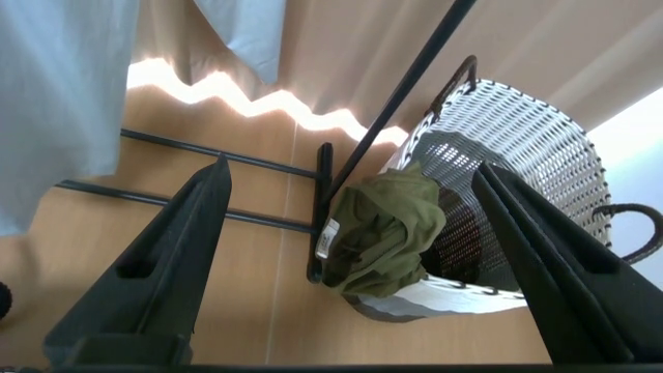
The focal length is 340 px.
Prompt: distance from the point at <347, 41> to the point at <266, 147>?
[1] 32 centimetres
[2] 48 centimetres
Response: 1

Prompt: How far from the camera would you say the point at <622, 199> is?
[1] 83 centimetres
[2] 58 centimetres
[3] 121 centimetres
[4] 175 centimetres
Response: 1

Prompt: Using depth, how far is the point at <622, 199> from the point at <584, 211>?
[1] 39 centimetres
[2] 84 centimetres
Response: 1

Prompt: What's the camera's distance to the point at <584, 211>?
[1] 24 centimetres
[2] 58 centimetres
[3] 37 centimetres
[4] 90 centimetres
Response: 2

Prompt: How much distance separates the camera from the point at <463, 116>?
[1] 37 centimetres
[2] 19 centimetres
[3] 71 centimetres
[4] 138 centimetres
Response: 3

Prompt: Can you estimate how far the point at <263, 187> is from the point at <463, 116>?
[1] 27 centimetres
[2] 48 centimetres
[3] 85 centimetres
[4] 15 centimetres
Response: 2

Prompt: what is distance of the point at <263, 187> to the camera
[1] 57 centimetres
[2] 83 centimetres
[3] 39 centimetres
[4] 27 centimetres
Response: 2

